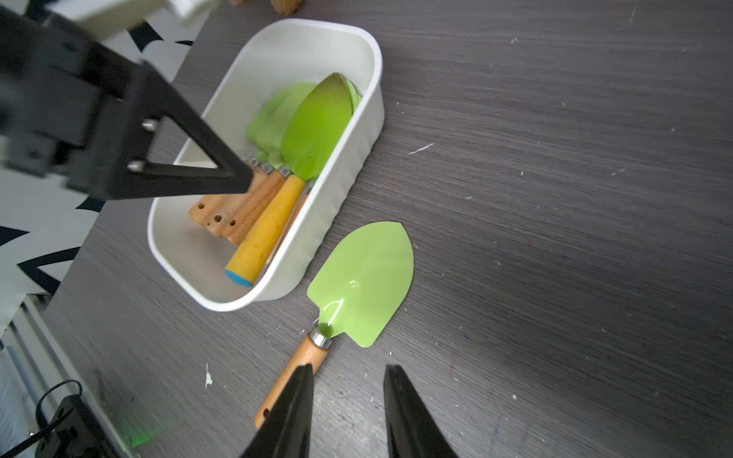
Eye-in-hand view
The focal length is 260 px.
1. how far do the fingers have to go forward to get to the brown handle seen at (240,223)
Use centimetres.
16.0
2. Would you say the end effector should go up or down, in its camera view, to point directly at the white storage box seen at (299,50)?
up
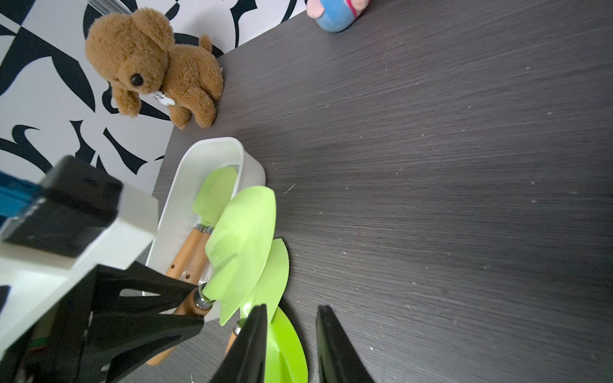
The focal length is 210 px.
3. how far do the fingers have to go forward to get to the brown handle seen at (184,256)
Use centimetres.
20.2
